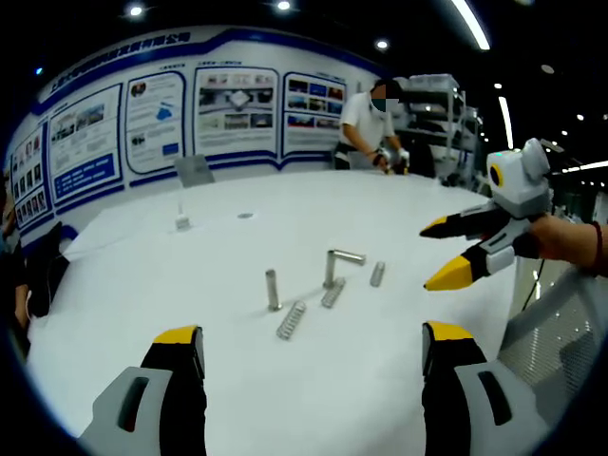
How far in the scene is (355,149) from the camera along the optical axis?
148.1cm

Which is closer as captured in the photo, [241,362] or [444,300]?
[241,362]

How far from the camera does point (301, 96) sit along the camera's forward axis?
2063 millimetres

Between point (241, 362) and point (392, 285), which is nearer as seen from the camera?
point (241, 362)

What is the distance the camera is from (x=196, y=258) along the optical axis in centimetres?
33.3

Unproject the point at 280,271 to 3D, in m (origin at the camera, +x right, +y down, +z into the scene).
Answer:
(-0.045, 0.061, 0.317)

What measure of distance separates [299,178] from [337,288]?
0.873m

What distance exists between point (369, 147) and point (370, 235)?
3.658ft

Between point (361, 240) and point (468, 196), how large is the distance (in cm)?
117.2

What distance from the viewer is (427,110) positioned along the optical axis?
278.4 cm

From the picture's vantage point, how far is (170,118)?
142.1 cm

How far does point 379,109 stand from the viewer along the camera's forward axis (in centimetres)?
126.6

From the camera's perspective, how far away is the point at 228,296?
0.255 metres

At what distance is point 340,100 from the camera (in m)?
2.346

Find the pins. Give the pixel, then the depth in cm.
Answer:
[273,290], 22.5 cm

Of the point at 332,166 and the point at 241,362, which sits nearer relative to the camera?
the point at 241,362

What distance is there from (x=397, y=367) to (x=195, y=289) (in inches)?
11.33

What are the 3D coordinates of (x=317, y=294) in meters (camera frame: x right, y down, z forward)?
(0.012, 0.086, 0.270)
